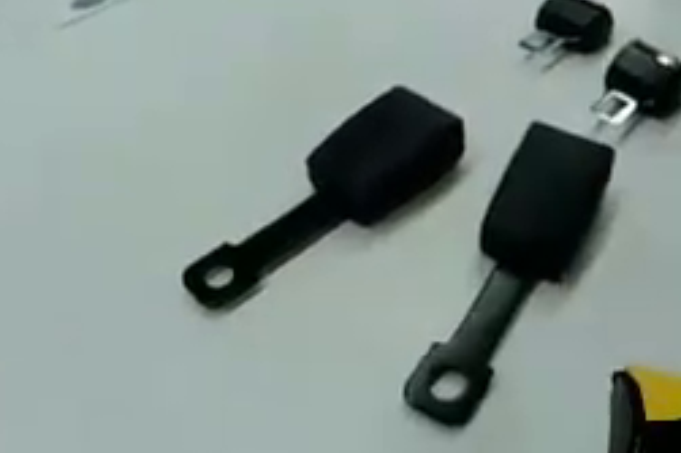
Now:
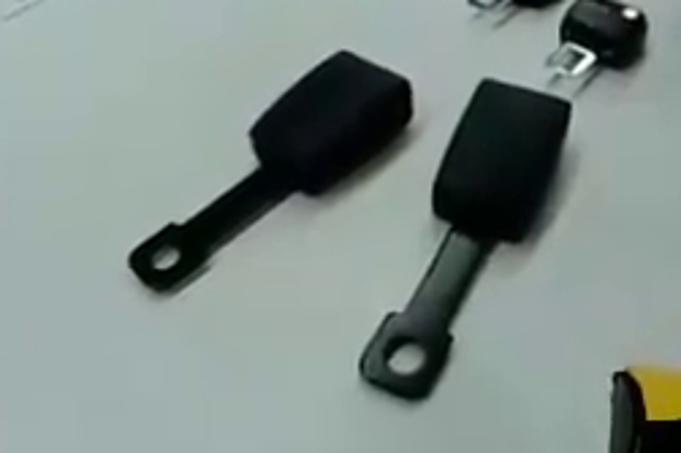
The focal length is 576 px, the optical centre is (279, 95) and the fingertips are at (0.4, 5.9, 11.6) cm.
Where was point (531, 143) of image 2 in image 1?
[576, 187]
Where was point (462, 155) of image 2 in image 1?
[510, 197]
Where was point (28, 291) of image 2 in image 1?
[73, 302]
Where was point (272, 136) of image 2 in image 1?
[328, 166]
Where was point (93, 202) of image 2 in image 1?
[144, 218]
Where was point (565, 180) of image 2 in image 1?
[605, 224]
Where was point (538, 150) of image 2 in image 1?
[582, 194]
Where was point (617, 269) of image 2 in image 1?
[651, 312]
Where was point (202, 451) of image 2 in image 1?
out of view
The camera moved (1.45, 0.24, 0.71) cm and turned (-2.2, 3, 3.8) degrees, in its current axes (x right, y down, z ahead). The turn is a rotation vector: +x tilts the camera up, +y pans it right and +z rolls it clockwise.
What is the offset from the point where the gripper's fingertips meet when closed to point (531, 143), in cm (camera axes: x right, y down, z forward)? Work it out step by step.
Match in image 1: (576, 187)
Lens distortion: too large to triangulate
Depth by eye ~ 23.5 cm
Right of the camera ~ 11.1 cm
Down from the camera ~ 2.1 cm
From the fingertips = (right, down, depth) - fingertips = (11.1, 2.1, 23.5) - (0.4, 5.9, 11.6) = (10.7, -3.8, 11.9) cm
Between the fingers? no
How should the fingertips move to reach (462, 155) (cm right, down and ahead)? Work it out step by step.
Match in image 1: (510, 197)
Lens distortion: too large to triangulate
Depth by eye ~ 24.3 cm
Right of the camera ~ 8.0 cm
Down from the camera ~ 2.7 cm
From the fingertips = (right, down, depth) - fingertips = (8.0, 2.7, 24.3) - (0.4, 5.9, 11.6) = (7.6, -3.2, 12.7) cm
Between the fingers? no
